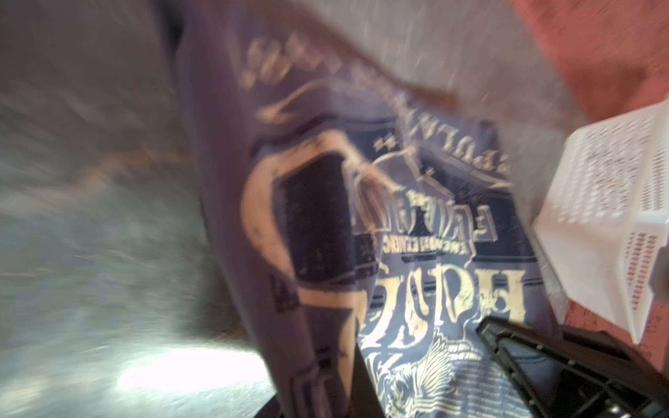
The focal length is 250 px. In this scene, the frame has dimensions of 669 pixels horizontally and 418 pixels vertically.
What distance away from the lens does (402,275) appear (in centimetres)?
15.9

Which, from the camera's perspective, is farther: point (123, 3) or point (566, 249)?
point (566, 249)

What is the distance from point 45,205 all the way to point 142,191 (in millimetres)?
35

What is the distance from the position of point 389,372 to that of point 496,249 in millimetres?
119

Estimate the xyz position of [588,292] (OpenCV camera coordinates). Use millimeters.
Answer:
(445, 137, 441)

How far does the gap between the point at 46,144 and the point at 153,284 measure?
7.6 cm

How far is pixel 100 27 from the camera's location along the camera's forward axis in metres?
0.110

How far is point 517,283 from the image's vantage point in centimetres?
18.8

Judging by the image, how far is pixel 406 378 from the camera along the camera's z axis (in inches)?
6.35

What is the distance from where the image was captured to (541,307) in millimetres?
188

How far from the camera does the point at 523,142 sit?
13.64 inches

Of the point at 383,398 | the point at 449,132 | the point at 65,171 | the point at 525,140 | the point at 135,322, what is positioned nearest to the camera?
the point at 65,171

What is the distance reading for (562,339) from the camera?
7.24 inches

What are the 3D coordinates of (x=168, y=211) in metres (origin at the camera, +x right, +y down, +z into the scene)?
(-0.091, 0.001, 0.135)

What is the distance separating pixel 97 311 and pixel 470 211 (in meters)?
0.246

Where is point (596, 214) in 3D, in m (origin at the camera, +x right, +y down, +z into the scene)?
(0.346, 0.007, 0.331)

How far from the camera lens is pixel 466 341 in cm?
18.5

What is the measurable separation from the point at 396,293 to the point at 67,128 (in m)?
0.184

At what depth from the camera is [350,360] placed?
78mm

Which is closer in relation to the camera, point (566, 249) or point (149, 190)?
point (149, 190)

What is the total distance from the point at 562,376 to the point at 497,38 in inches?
12.20

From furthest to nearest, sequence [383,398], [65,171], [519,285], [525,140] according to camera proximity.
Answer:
[525,140]
[519,285]
[383,398]
[65,171]

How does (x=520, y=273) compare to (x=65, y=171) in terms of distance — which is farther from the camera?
(x=520, y=273)
